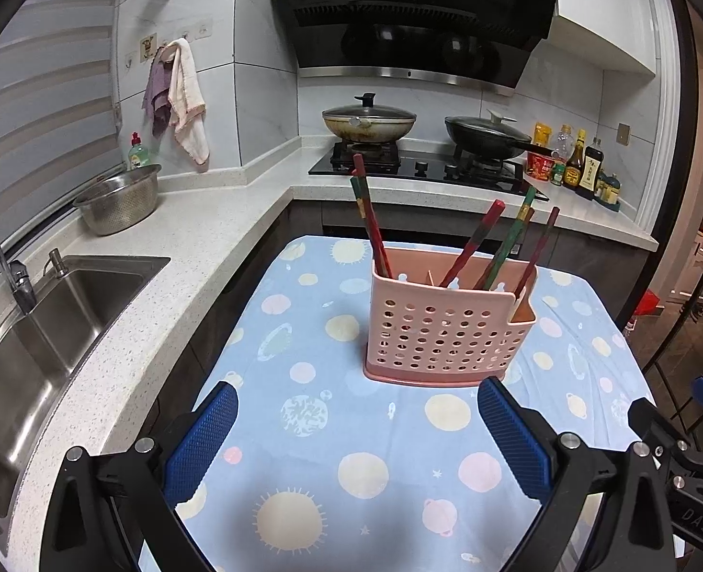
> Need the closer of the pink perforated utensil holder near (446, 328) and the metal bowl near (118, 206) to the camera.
The pink perforated utensil holder is closer to the camera.
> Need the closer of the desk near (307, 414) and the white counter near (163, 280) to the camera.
The desk is closer to the camera.
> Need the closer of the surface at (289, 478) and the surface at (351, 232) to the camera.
The surface at (289, 478) is closer to the camera.
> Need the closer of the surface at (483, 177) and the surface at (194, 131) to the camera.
The surface at (194, 131) is closer to the camera.
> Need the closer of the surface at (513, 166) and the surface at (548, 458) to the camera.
The surface at (548, 458) is closer to the camera.
